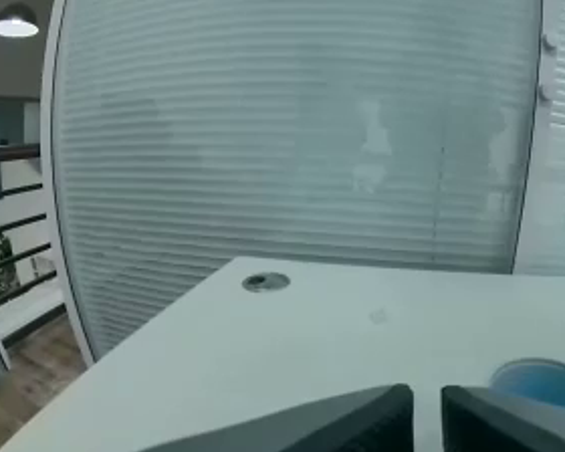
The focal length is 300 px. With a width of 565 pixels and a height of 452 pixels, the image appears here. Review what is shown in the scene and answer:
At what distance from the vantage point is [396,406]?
80mm

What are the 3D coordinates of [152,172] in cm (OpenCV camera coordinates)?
(-26.6, -10.4, 65.2)

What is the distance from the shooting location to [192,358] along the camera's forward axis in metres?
0.291

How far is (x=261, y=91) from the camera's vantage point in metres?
0.533

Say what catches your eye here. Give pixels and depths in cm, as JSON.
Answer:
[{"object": "round grommet", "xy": [263, 281], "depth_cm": 44.8}]

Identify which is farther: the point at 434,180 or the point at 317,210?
the point at 317,210

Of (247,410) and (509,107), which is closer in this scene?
(247,410)

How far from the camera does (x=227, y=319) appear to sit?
353 millimetres

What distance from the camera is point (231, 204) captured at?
1.974ft

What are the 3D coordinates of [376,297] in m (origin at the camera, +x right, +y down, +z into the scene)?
(0.115, 0.093, 0.373)

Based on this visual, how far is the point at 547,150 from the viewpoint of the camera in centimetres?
36.0

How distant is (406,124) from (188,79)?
1.346 ft

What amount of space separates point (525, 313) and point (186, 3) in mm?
778

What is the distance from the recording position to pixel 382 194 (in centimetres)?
49.5

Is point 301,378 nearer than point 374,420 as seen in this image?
No

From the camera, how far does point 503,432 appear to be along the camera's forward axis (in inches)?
1.92

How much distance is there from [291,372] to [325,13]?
1.725ft

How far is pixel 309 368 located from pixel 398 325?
0.111 metres
